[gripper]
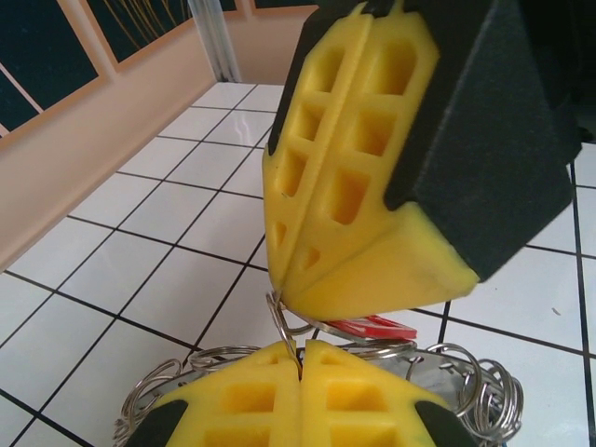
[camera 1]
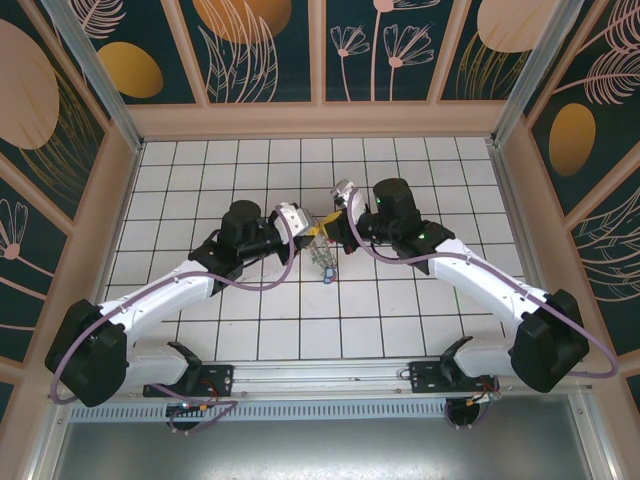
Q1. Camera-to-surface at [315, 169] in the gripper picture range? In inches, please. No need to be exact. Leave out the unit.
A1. 3

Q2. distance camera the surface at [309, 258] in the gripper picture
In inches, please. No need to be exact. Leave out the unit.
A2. 3

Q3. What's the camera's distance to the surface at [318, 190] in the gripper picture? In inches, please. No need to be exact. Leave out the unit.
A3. 3

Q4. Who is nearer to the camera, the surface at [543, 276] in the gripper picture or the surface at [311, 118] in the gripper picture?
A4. surface at [311, 118] in the gripper picture

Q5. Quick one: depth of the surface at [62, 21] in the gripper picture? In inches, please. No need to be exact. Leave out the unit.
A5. 20

